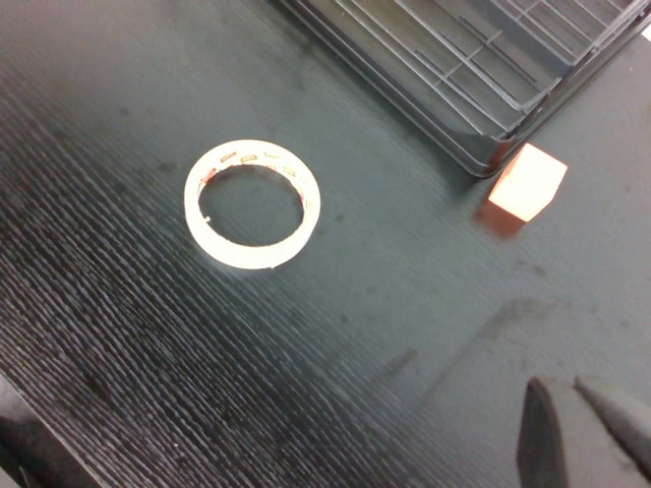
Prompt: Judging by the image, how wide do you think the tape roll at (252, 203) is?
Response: 9.4cm

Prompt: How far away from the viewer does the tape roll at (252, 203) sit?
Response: 44.7cm

